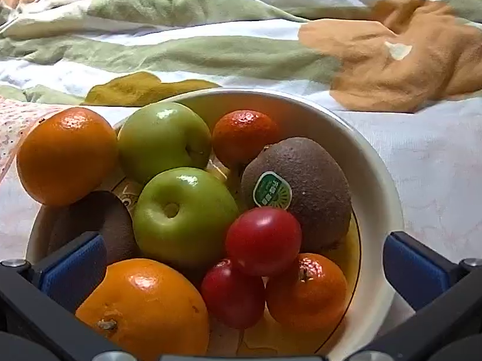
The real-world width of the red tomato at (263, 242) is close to 33 millimetres.
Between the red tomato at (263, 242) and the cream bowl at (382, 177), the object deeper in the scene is the cream bowl.
